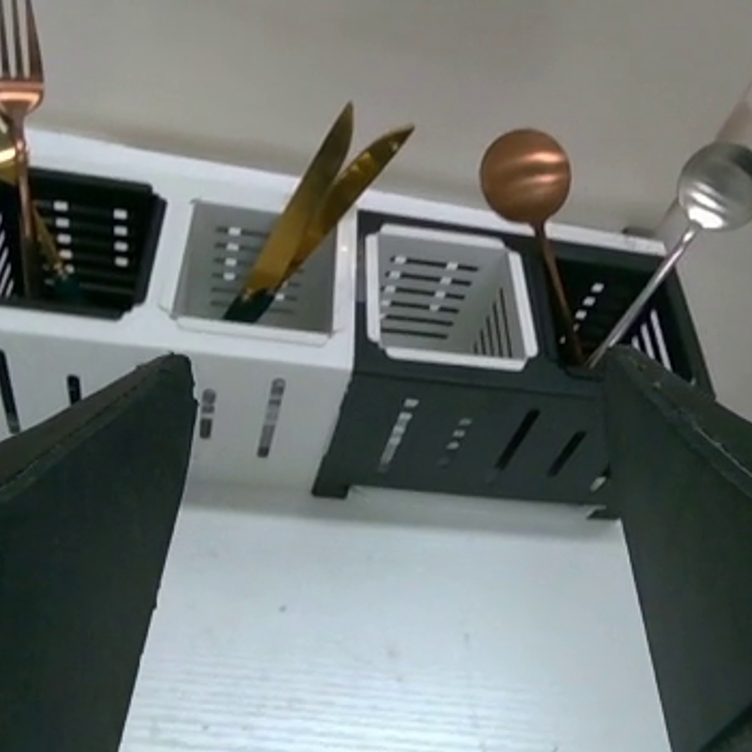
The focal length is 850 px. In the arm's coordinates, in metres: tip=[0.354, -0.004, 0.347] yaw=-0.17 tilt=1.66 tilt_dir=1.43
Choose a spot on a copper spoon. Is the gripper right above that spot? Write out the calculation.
Copper spoon: at (525, 177)
Going straight down, the gripper lands: below the picture
Gap right in the picture ≈ 0.095 m
Gap up in the picture ≈ 0.259 m
Picture right, in the arm's axes = (cos(yaw), sin(yaw)) = (cos(-0.17), sin(-0.17)) = (0.986, -0.169)
Picture up, in the arm's axes = (-sin(yaw), cos(yaw)) = (0.169, 0.986)
Move = gap right · picture right + gap up · picture up = 0.095 · (0.986, -0.169) + 0.259 · (0.169, 0.986) = (0.137, 0.239) m
Goal = tip + move = (0.354, -0.004) + (0.137, 0.239) = (0.491, 0.235) m
Length of the move = √(0.137² + 0.239²) = 0.275 m
Lined up (within 0.02 m)? 0.275 ≥ 0.02, so no
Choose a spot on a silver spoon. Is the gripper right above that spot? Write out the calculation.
Silver spoon: at (722, 190)
Going straight down, the gripper lands: below the picture
Gap right in the picture ≈ 0.207 m
Gap up in the picture ≈ 0.268 m
Picture right, in the arm's axes = (cos(yaw), sin(yaw)) = (cos(-0.17), sin(-0.17)) = (0.986, -0.169)
Picture up, in the arm's axes = (-sin(yaw), cos(yaw)) = (0.169, 0.986)
Move = gap right · picture right + gap up · picture up = 0.207 · (0.986, -0.169) + 0.268 · (0.169, 0.986) = (0.249, 0.229) m
Goal = tip + move = (0.354, -0.004) + (0.249, 0.229) = (0.603, 0.225) m
Length of the move = √(0.249² + 0.229²) = 0.338 m
Lined up (within 0.02 m)? 0.338 ≥ 0.02, so no
